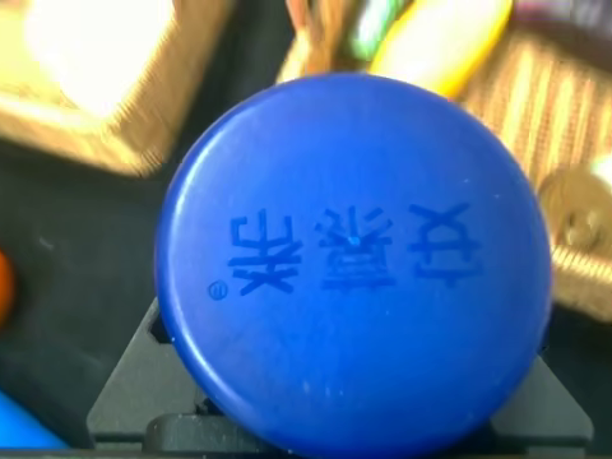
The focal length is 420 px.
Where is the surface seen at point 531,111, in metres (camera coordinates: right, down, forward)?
(0.156, -0.082, 0.297)

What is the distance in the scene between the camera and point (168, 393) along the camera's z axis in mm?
80

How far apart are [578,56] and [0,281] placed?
407mm

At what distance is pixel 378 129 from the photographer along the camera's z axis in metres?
0.071

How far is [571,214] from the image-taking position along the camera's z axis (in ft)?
0.793

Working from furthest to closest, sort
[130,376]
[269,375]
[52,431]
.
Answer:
1. [52,431]
2. [130,376]
3. [269,375]

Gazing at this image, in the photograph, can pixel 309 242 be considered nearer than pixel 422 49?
Yes

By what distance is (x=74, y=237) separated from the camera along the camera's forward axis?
0.280m

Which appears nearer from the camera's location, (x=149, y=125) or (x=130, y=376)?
(x=130, y=376)

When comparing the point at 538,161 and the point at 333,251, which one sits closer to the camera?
the point at 333,251

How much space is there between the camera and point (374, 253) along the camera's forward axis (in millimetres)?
65

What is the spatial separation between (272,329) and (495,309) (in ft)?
0.111

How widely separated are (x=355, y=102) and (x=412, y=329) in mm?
39

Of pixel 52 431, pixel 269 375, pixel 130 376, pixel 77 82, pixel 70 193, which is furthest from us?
pixel 70 193

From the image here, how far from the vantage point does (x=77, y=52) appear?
26.4 centimetres

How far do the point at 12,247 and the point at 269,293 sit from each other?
0.297 m

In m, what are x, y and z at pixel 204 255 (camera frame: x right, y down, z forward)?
(-0.016, 0.004, 0.064)

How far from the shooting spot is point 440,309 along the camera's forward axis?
0.206 feet

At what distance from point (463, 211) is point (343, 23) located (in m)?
0.272

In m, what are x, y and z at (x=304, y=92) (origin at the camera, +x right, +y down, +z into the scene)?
(0.000, -0.024, 0.074)

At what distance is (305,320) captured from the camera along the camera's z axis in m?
0.061

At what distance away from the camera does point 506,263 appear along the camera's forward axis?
2.61 inches

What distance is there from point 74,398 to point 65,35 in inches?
9.37
